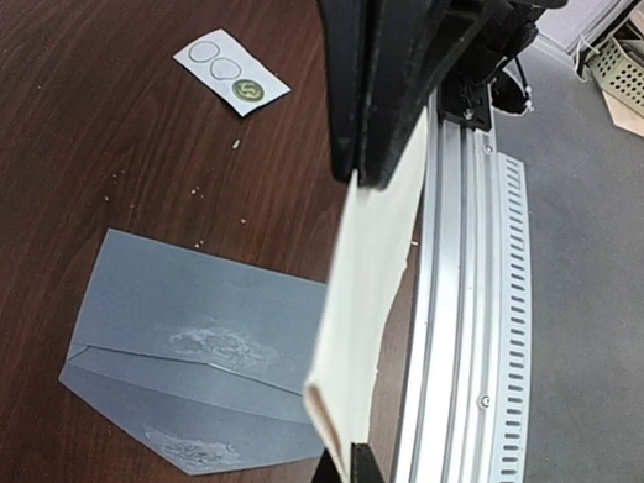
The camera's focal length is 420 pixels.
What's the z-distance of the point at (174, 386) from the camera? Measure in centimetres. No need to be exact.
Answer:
roughly 27 centimetres
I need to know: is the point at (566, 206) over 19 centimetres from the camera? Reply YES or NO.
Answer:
YES
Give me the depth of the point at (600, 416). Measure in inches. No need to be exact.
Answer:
roughly 14 inches
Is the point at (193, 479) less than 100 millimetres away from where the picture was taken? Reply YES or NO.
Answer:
NO
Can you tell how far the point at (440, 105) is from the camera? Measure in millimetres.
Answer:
roughly 440 millimetres
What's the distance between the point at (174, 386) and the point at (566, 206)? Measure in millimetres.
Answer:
roughly 457 millimetres
